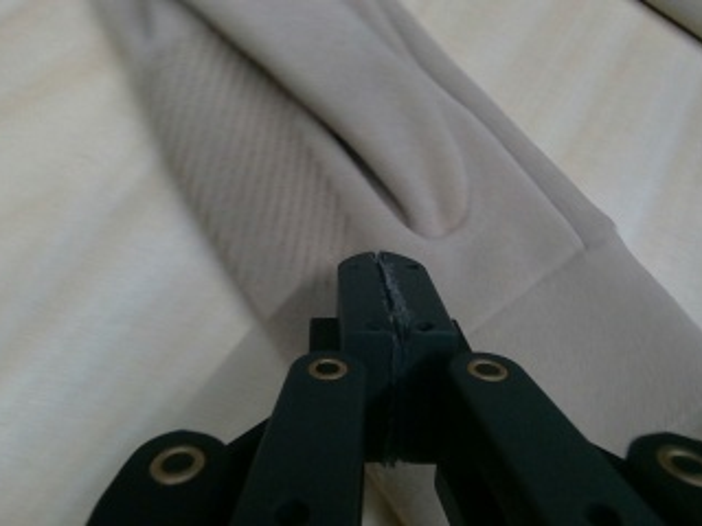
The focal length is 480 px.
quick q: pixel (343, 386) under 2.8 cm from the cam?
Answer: No.
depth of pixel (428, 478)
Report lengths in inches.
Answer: 3.6 in.
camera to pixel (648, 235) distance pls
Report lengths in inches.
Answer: 6.2 in.
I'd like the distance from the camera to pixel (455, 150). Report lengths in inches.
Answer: 5.9 in.
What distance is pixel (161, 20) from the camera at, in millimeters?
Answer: 154 mm.
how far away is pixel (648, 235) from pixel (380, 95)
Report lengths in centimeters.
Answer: 9.9 cm.
